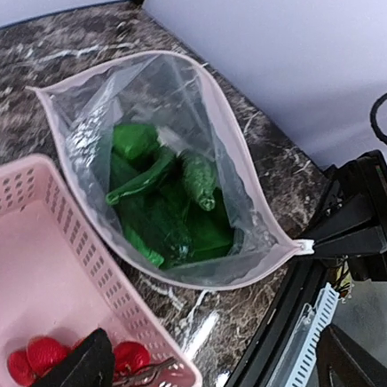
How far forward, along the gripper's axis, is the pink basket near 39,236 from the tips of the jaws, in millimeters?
Approx. 206 millimeters.
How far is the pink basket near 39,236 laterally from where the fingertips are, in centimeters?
20.6 centimeters left or so.
